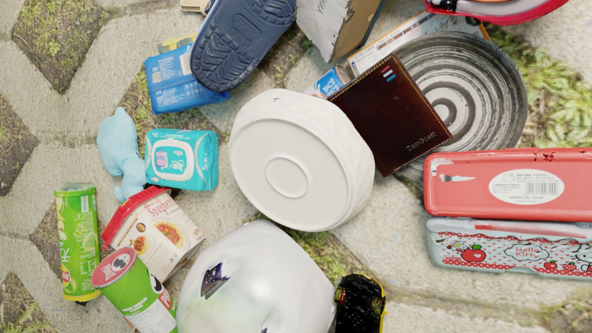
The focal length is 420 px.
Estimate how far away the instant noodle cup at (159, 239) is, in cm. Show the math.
Edges: (104, 249), (170, 189)
True size parallel to the image plane ≈ 14.6 cm
Apparent size = √((170 − 104)² + (249 − 189)²) = 89 px
Depth = focal length × true size / apparent size = 420 × 14.6 / 89 = 68.9 cm
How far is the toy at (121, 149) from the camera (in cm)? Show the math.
Edges: (117, 107), (138, 192)
True size parallel to the image plane ≈ 15.4 cm
Apparent size = √((138 − 117)² + (192 − 107)²) = 88 px
Depth = focal length × true size / apparent size = 420 × 15.4 / 88 = 73.5 cm
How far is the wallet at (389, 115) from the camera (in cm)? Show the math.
Edges: (360, 75), (418, 158)
True size parallel to the image plane ≈ 11.8 cm
Apparent size = √((418 − 360)² + (158 − 75)²) = 101 px
Depth = focal length × true size / apparent size = 420 × 11.8 / 101 = 49.1 cm
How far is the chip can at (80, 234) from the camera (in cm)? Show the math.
Edges: (74, 182), (82, 301)
True size parallel to the image plane ≈ 22.8 cm
Apparent size = √((82 − 74)² + (301 − 182)²) = 119 px
Depth = focal length × true size / apparent size = 420 × 22.8 / 119 = 80.5 cm
